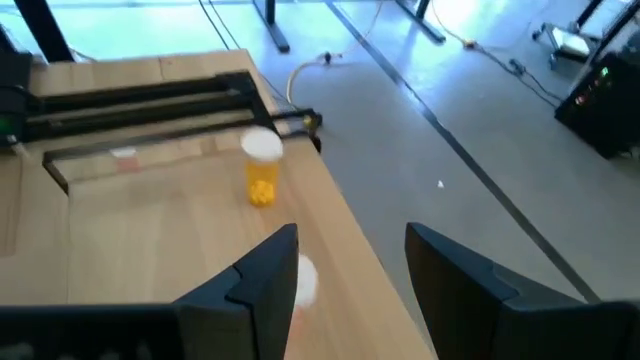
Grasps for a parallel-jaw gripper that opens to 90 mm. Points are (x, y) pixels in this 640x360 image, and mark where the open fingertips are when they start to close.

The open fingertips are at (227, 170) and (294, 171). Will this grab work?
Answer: Yes

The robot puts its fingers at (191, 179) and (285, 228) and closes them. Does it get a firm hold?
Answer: No

